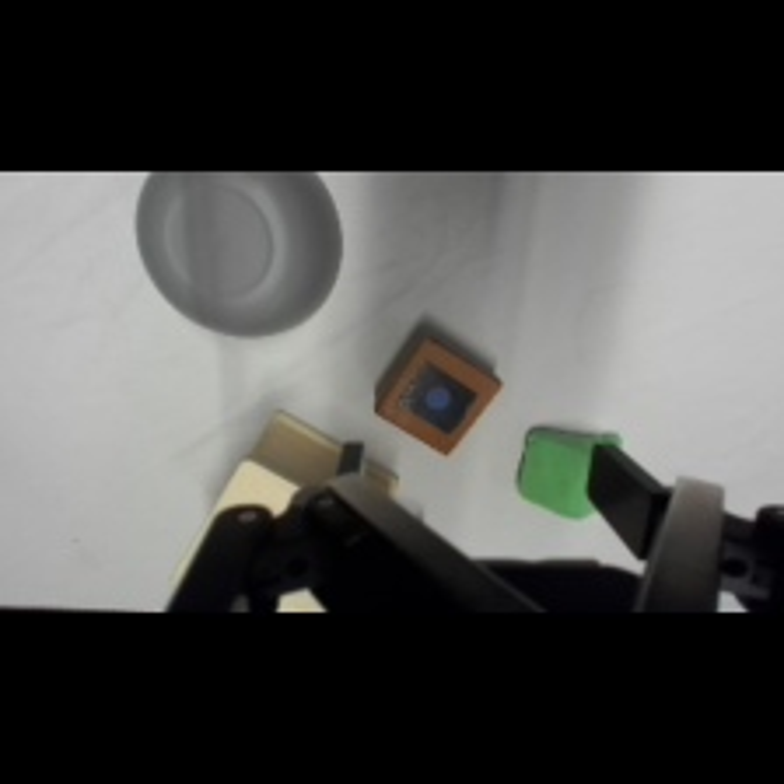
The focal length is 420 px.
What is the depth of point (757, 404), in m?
0.441
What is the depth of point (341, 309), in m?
0.409
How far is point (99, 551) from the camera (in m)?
0.501
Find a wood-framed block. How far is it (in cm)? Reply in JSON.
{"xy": [435, 397], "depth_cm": 39.8}
